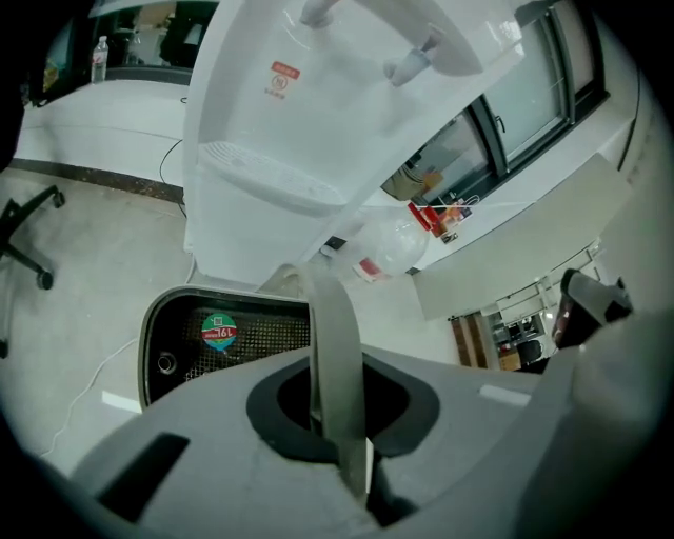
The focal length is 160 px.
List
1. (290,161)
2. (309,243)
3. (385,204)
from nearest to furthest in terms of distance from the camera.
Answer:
(290,161), (309,243), (385,204)

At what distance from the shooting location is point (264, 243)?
1.096 feet

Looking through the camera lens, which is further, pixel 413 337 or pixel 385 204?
pixel 413 337

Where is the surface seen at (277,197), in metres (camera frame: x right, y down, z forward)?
(-0.087, -0.100, 0.211)

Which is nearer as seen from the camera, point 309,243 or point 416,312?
point 309,243

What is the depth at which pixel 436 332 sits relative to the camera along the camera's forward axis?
113.5cm

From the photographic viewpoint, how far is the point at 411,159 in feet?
3.229

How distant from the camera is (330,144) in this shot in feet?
0.645

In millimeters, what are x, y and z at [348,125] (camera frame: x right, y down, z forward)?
(14, -193, 175)

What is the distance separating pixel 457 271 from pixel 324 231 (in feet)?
3.737

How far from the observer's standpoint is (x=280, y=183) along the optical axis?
196mm

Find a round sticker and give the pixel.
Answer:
(218, 331)

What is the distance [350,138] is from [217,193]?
0.223 m

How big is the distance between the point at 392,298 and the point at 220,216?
38.46 inches

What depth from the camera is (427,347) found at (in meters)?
0.979

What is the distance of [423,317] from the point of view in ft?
3.653

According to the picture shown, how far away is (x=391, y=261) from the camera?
22.22 inches

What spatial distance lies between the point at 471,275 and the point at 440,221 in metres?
0.443
